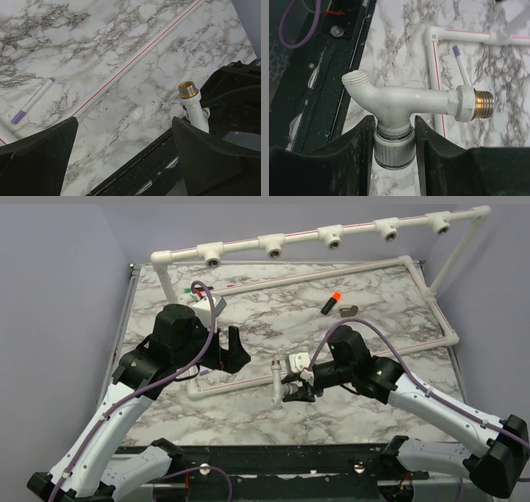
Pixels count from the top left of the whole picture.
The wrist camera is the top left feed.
point-to-point distance the purple-tipped pen at <34, 100>–point <201, 178> (centimeters) ... 36.3
distance from camera to point <201, 178> (centimeters) ... 8.6
depth at point <120, 84> (centimeters) ... 42.5
Distance (point <120, 84>, point <69, 185>) (centimeters) ... 27.0
farther of point <69, 185> and point <146, 148> ... point <146, 148>
the purple-tipped pen at <34, 100> camera distance (centimeters) ... 34.6
less depth (point <71, 132> vs point <231, 147>) ... point <231, 147>
point <90, 161> depth (from camera) (centimeters) ... 38.2
